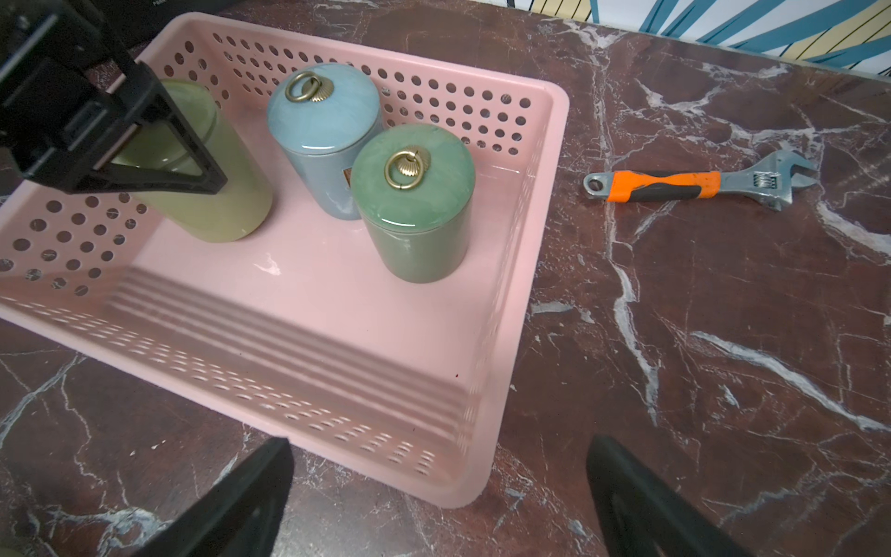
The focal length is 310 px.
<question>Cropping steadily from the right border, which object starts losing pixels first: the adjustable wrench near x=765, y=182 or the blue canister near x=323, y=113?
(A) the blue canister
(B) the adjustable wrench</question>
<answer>B</answer>
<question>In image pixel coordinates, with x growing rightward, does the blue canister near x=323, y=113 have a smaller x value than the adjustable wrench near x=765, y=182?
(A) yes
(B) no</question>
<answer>A</answer>
